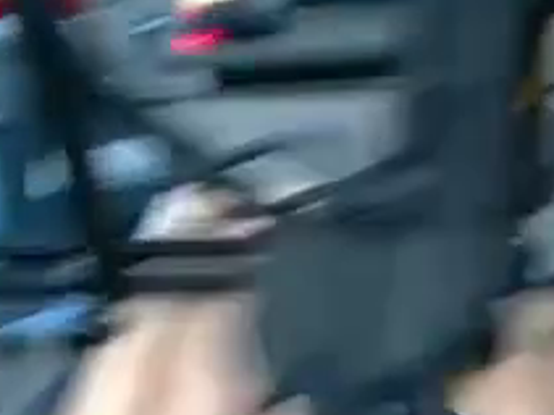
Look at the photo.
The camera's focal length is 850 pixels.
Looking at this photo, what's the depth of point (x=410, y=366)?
23.4 centimetres, roughly.
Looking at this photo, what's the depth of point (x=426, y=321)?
24.1 centimetres, roughly.
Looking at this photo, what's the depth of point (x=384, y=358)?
23.9 centimetres, roughly.
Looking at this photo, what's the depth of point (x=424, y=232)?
26.2 centimetres, roughly.
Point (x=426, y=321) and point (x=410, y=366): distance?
roughly 1.5 centimetres
